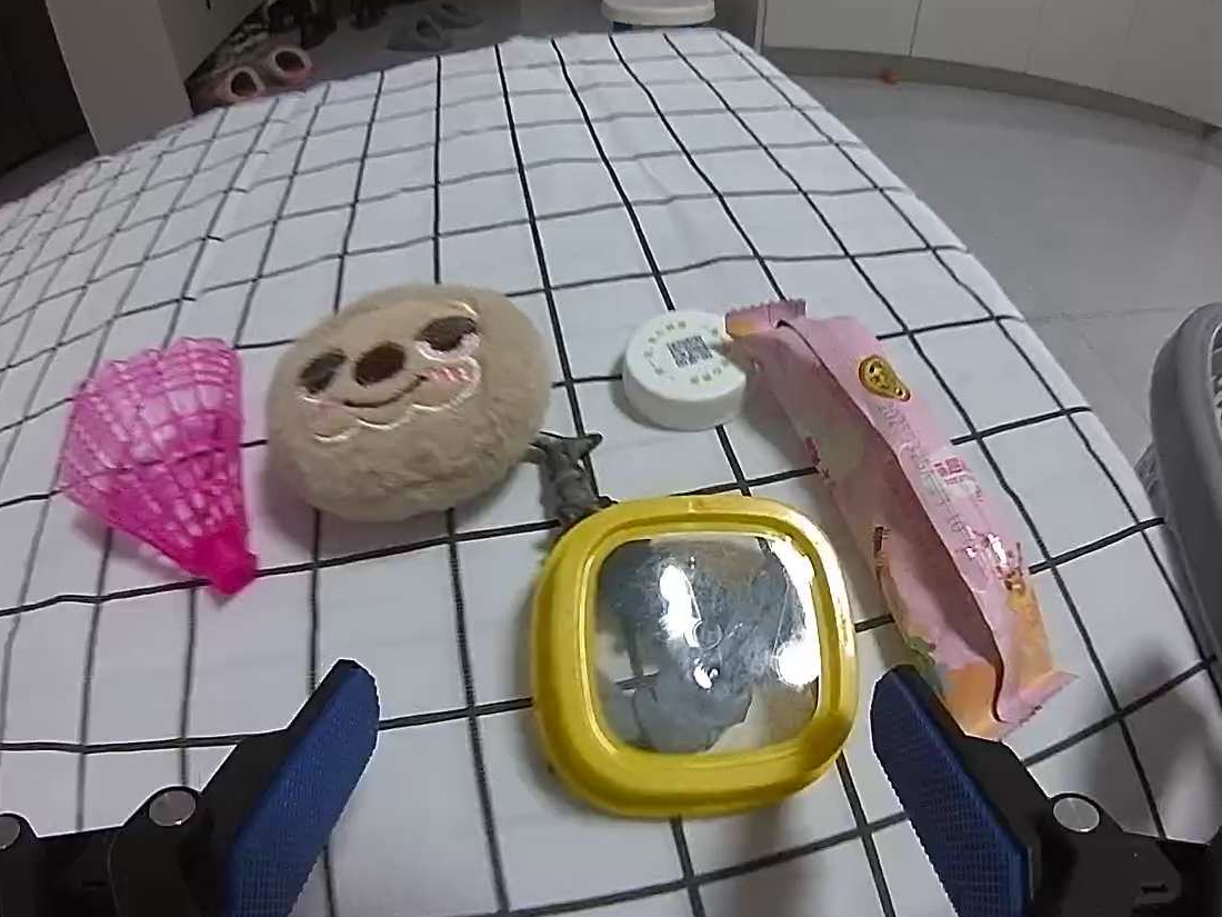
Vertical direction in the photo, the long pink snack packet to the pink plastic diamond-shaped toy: up.
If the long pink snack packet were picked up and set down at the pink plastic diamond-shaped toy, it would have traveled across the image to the left.
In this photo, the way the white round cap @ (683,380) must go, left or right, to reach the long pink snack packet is right.
